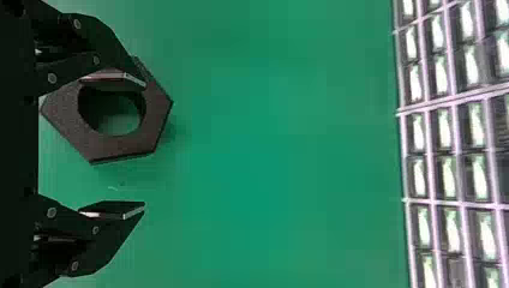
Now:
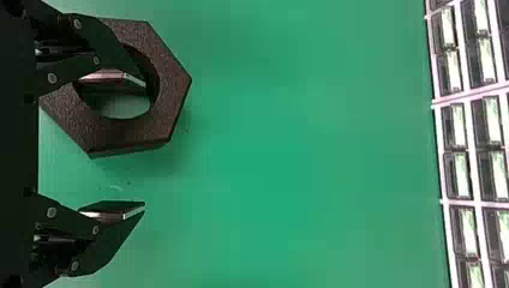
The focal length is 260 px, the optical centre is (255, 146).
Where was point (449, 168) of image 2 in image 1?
[411, 170]
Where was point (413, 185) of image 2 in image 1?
[378, 185]
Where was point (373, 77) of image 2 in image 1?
[343, 88]
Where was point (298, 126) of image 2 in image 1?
[272, 134]
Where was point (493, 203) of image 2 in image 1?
[444, 201]
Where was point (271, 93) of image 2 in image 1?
[249, 104]
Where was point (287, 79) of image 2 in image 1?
[263, 92]
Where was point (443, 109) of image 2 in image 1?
[407, 117]
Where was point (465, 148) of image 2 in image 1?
[422, 152]
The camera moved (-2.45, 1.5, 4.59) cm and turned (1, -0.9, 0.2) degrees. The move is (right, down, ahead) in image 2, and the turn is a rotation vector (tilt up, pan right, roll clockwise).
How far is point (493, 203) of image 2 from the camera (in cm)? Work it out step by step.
Match in image 1: (444, 201)
Lens distortion: small
Corrected for the turn = (444, 201) rotated by (-1, 0.9, -0.2) degrees = (451, 206)
Disparity in x = 451 - 493 = -42 px
Pixels from centre = 451 - 255 = 196 px
Depth = (focal length * move right - pixels from centre * move ahead) / disparity = (260 * (-2.45) - 196 * 4.59) / (-42) = (-637 - 899.64) / (-42) = -1536.64 / (-42) = 36.6 cm
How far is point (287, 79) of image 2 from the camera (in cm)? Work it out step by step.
Match in image 1: (263, 92)
Lens distortion: small
Corrected for the turn = (263, 92) rotated by (-1, 0.9, -0.2) degrees = (267, 97)
Disparity in x = 267 - 287 = -20 px
Pixels from centre = 267 - 255 = 12 px
Depth = (focal length * move right - pixels from centre * move ahead) / disparity = (260 * (-2.45) - 12 * 4.59) / (-20) = (-637 - 55.08) / (-20) = -692.08 / (-20) = 34.6 cm
